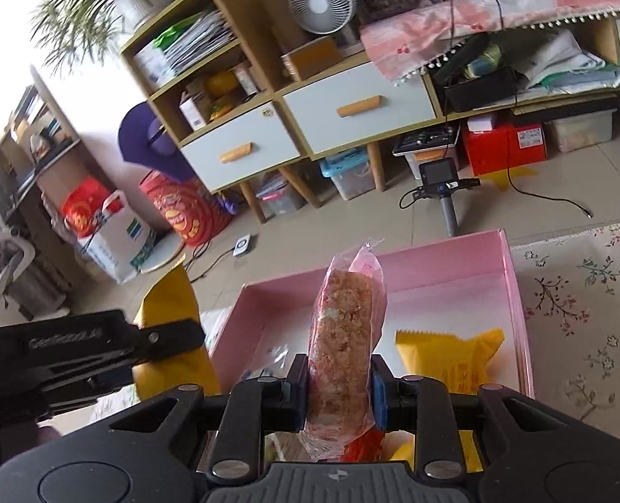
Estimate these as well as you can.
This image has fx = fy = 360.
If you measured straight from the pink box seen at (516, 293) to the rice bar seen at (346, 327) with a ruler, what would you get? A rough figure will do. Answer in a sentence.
The segment joining the pink box seen at (516, 293) and the rice bar seen at (346, 327) has a length of 0.14 meters.
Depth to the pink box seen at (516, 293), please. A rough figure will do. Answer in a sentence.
From the viewpoint of this photo, the pink box seen at (516, 293) is 0.20 meters away.
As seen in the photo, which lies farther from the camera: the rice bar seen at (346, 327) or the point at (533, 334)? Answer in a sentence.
In terms of distance to the camera, between the rice bar seen at (346, 327) and the point at (533, 334) the larger belongs to the point at (533, 334).
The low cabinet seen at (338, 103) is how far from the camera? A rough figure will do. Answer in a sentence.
The camera is separated from the low cabinet seen at (338, 103) by 0.89 meters.
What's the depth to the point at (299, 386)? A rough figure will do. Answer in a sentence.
From the viewpoint of this photo, the point at (299, 386) is 0.10 meters away.
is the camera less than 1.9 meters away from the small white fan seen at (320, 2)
Yep
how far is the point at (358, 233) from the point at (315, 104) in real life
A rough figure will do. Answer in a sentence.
A straight line from the point at (315, 104) to the point at (358, 233) would be 0.37 meters long.
